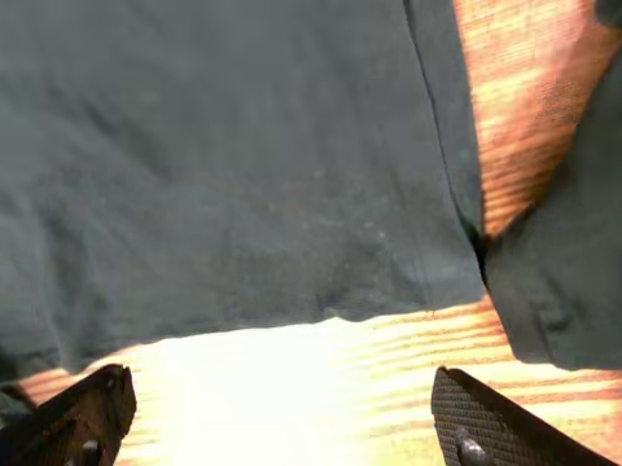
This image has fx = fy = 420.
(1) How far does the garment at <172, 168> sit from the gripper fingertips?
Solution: 14 cm
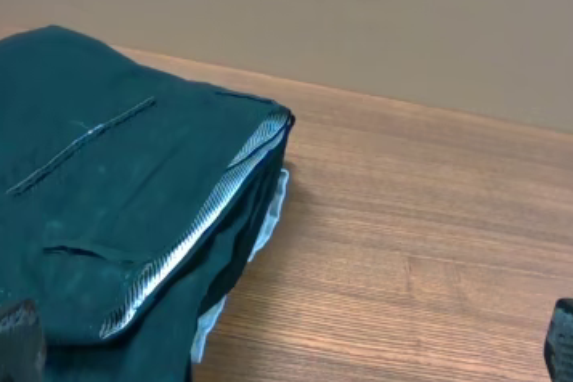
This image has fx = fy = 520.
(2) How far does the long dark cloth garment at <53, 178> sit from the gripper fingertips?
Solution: 23 cm
